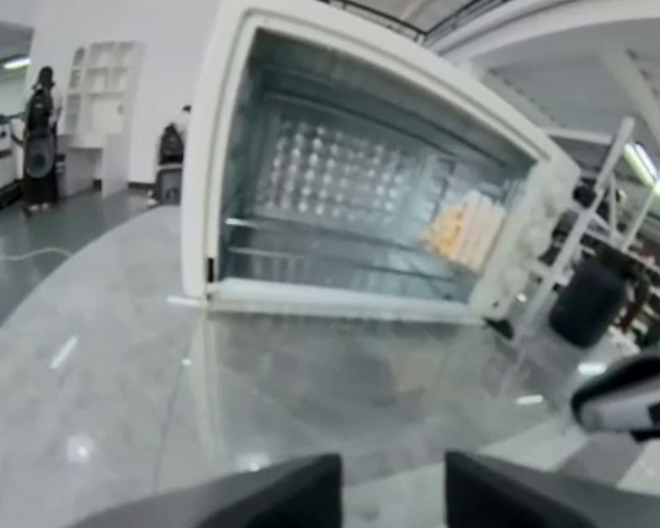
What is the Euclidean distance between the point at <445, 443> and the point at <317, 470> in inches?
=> 5.9
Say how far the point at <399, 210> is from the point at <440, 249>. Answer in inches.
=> 8.2
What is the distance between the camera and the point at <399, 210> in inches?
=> 19.7
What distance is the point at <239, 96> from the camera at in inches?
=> 8.1
